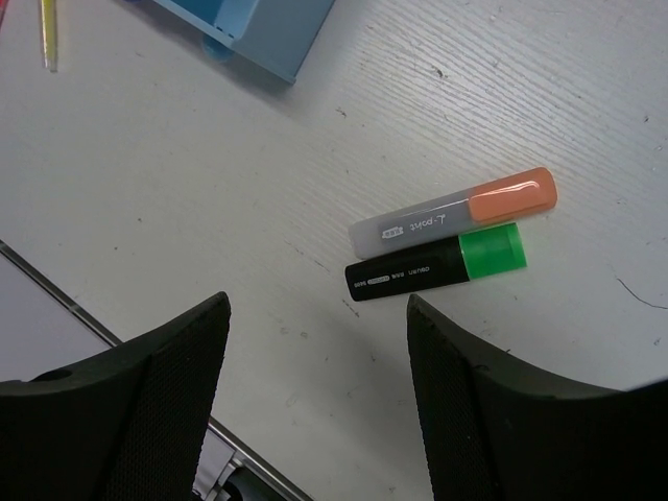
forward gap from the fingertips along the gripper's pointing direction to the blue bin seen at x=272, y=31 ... 0.144 meters
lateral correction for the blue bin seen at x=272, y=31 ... left
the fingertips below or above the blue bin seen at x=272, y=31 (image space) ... below
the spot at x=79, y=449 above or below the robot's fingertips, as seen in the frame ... below
